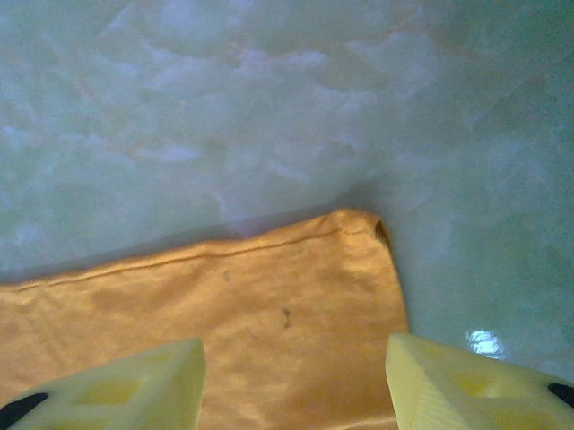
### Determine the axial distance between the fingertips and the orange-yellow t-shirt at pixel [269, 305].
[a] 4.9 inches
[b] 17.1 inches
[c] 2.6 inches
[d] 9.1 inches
c

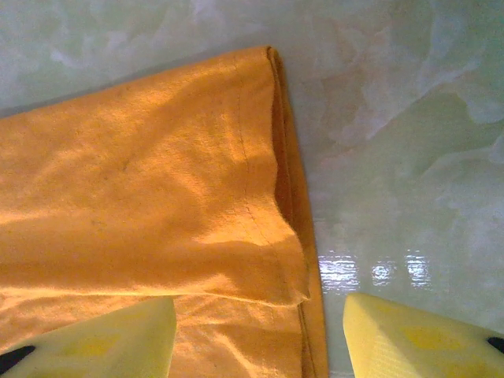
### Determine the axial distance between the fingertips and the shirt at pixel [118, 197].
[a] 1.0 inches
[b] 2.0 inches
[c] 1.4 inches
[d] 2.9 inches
d

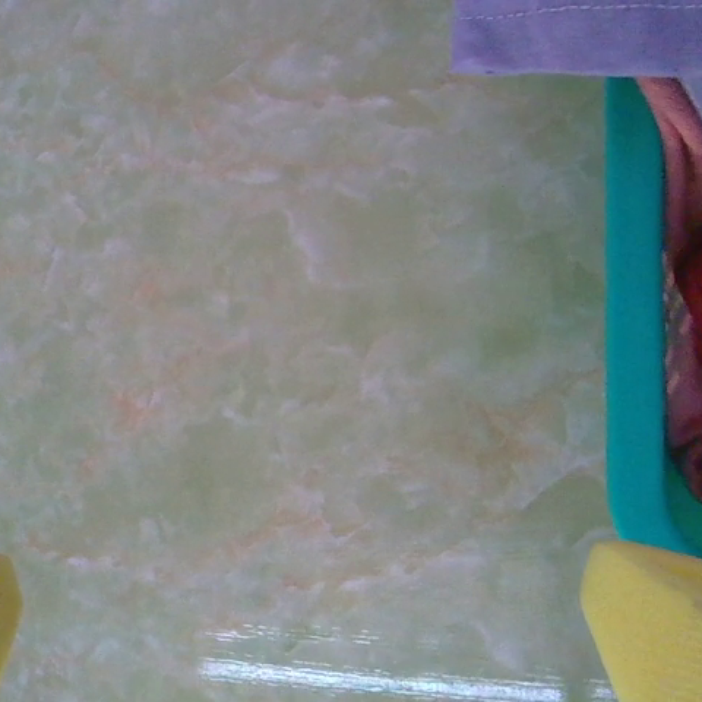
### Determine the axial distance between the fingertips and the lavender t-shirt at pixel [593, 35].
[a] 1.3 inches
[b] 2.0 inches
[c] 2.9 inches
c

